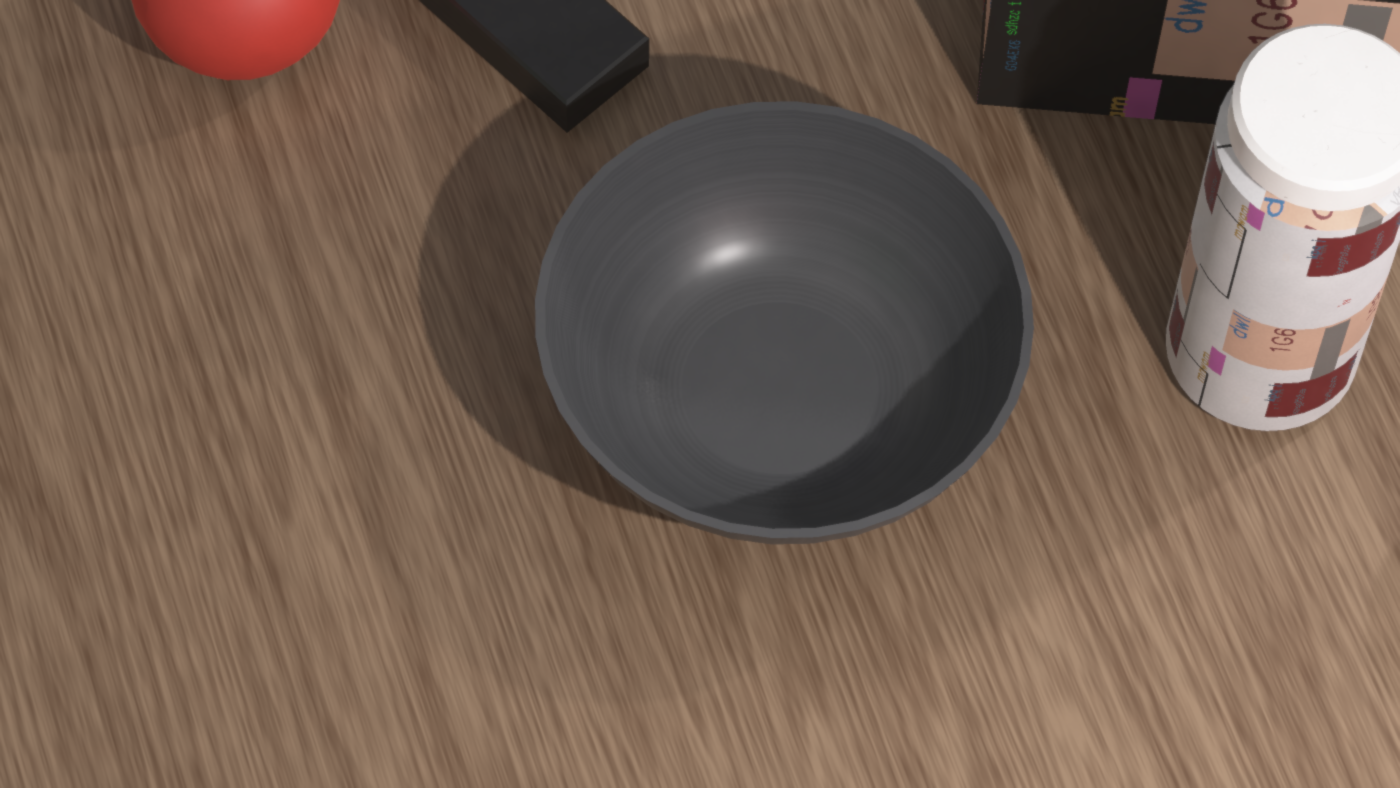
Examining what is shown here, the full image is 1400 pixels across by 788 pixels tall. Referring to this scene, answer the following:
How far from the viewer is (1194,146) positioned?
1.34m

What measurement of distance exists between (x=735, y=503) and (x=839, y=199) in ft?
0.34

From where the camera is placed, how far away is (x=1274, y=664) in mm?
1252

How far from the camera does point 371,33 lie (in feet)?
4.43

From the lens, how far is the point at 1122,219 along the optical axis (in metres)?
1.32

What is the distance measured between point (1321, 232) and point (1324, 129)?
0.098 feet

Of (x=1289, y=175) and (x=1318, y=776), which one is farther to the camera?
(x=1318, y=776)

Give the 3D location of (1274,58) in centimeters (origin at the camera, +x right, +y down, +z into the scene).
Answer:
(16.2, -9.5, 117.7)

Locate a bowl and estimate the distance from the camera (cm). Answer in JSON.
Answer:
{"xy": [784, 321], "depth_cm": 129.9}

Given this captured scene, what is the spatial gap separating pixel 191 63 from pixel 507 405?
0.490 ft

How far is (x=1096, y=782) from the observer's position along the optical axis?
1.23m

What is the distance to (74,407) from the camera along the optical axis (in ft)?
4.22

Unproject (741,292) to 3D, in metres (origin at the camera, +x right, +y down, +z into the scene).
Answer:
(0.013, -0.032, 1.303)

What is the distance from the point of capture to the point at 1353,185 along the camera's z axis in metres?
1.16

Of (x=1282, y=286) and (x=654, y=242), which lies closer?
(x=1282, y=286)

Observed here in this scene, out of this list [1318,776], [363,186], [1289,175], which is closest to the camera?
[1289,175]

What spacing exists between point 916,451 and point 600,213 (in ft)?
0.40

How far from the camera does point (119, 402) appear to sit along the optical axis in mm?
1287
